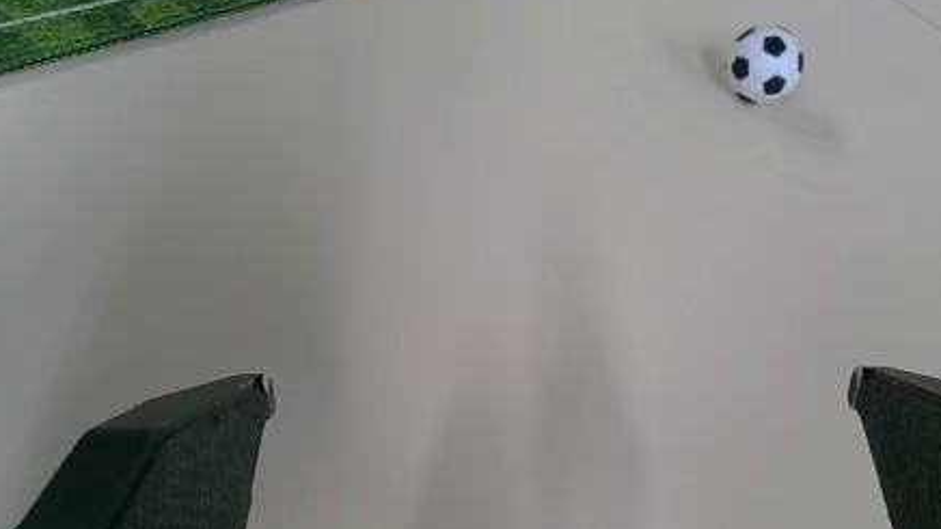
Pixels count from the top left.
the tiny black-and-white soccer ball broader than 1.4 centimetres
yes
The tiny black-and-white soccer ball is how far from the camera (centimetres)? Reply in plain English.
Approximately 26.3 centimetres.
